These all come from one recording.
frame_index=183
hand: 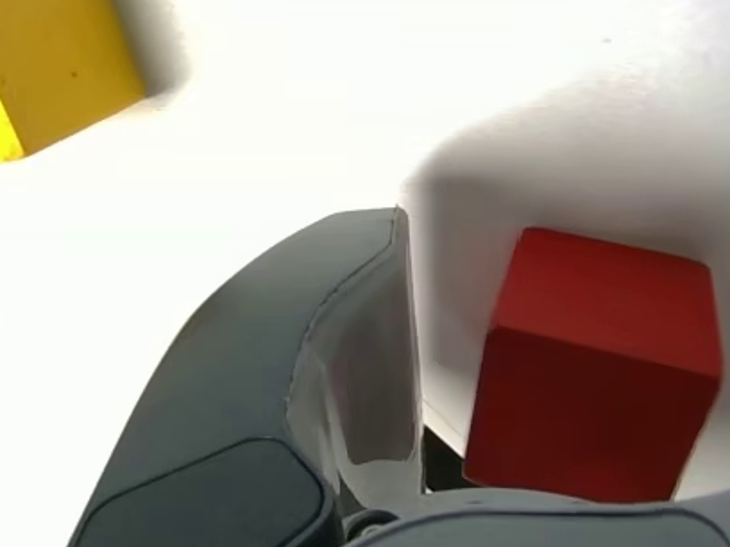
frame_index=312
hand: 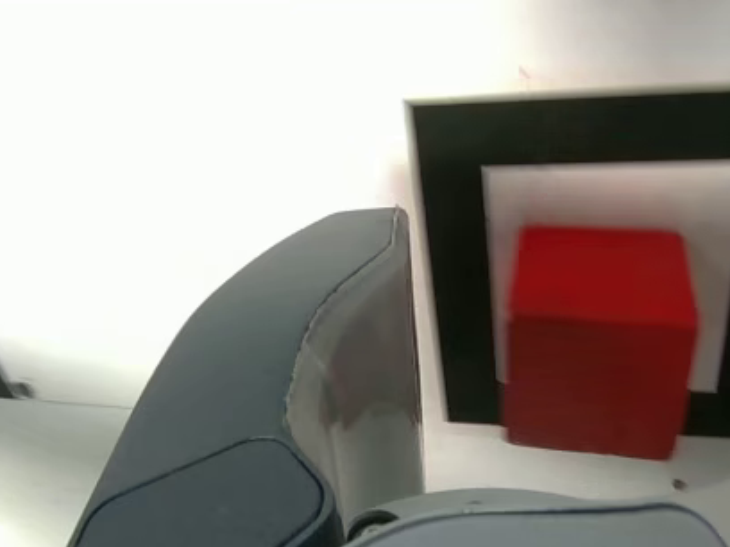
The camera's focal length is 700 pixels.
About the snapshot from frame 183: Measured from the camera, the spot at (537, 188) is 148 millimeters away.
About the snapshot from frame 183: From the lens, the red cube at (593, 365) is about 119 millimeters away.
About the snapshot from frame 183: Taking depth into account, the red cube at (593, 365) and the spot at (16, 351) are 196 millimeters apart.
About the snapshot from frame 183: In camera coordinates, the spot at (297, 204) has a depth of 171 millimeters.
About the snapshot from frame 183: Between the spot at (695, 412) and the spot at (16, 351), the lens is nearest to the spot at (695, 412).
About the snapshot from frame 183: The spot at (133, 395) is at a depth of 229 millimeters.
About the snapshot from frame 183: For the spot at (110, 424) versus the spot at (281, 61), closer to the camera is the spot at (281, 61).
